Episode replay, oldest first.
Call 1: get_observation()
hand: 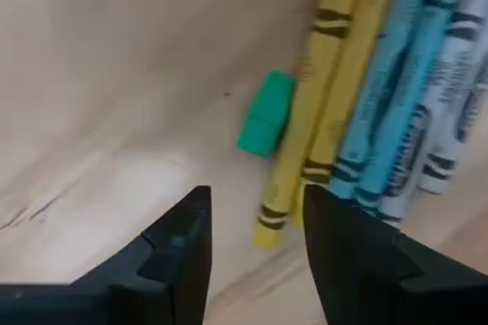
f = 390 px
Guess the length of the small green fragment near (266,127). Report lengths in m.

0.025 meters

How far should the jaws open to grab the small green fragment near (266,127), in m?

0.011 meters

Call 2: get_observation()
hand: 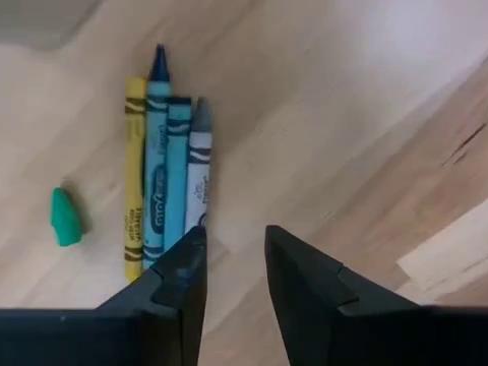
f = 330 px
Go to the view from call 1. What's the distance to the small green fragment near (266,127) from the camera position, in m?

0.113 meters

